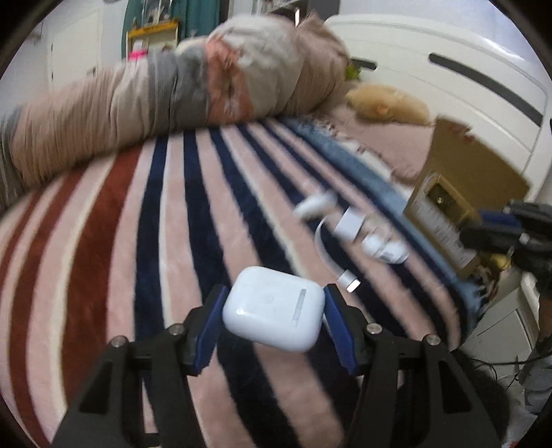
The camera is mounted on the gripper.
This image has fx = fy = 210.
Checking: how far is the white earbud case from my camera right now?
about 98 mm
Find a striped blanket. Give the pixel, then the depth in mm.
(138, 223), 238 mm
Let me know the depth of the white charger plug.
about 258 mm
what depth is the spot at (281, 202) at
about 293 mm
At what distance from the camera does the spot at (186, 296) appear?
about 180 mm
